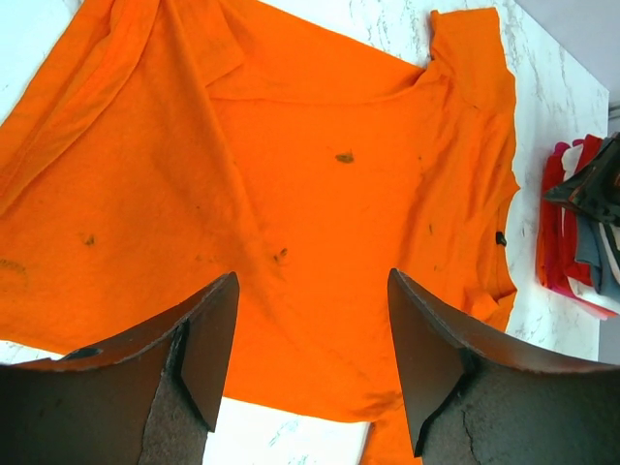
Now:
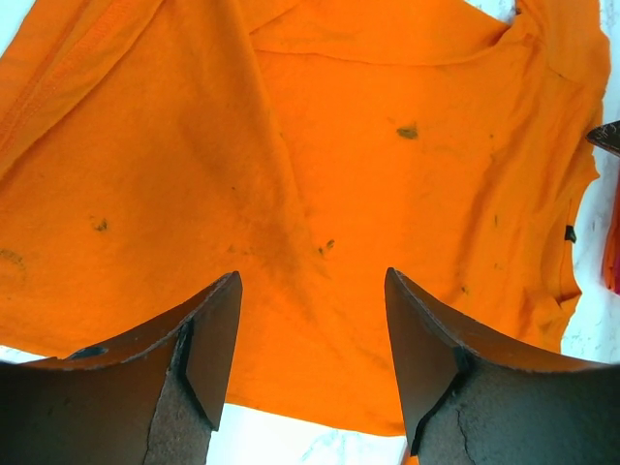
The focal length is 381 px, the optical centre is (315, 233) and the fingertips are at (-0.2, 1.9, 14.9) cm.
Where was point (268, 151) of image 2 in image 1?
[224, 176]
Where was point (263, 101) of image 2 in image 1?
[219, 137]
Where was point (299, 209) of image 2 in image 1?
[253, 222]
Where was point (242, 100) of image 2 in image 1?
[202, 137]
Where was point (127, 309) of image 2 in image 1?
[111, 310]
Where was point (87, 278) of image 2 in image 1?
[78, 284]
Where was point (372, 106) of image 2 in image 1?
[312, 137]
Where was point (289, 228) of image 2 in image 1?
[245, 238]
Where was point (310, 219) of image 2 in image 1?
[264, 231]
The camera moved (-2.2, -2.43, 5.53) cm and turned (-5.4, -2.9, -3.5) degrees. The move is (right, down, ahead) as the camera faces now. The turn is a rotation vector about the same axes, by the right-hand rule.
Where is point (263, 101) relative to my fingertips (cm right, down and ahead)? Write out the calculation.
Match in image 1: (219, 137)
Lens distortion: small
Corrected for the turn = (219, 137) rotated by (5.4, 2.9, 3.5) degrees = (244, 94)
Parallax in x = 244 - 263 = -19 px
Pixels from centre = 244 - 315 = -71 px
Depth = (focal length · move right - pixels from centre · move ahead) / parallax = (381 · (-2.2) - (-71) · 5.53) / (-19) = (-838.2 - (-392.63)) / (-19) = -445.57 / (-19) = 23.5 cm
Right of the camera = (x - centre x) · depth / focal length = (263 - 315) · 23.5 / 381 = -3.2 cm
Down from the camera = (y - centre y) · depth / focal length = (101 - 233) · 23.5 / 381 = -8.1 cm
From the fingertips = (right, down, depth) - fingertips = (-3.2, -8.1, 23.5) - (-0.2, 1.9, 14.9) = (-3.0, -10.0, 8.6) cm
Would the fingertips close on that exact spot? no
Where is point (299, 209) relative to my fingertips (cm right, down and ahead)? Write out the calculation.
Match in image 1: (253, 222)
Lens distortion: small
Corrected for the turn = (253, 222) rotated by (5.4, 2.9, 3.5) degrees = (274, 183)
Parallax in y = 183 - 209 = -26 px
Pixels from centre = 183 - 233 = -50 px
Depth = (focal length · move down - pixels from centre · move ahead) / parallax = (381 · (-2.43) - (-50) · 5.53) / (-26) = (-925.83 - (-276.5)) / (-26) = -649.33 / (-26) = 25.0 cm
Right of the camera = (x - centre x) · depth / focal length = (299 - 315) · 25.0 / 381 = -1.0 cm
Down from the camera = (y - centre y) · depth / focal length = (209 - 233) · 25.0 / 381 = -1.6 cm
From the fingertips = (right, down, depth) - fingertips = (-1.0, -1.6, 25.0) - (-0.2, 1.9, 14.9) = (-0.8, -3.5, 10.1) cm
Would the fingertips close on that exact spot? no
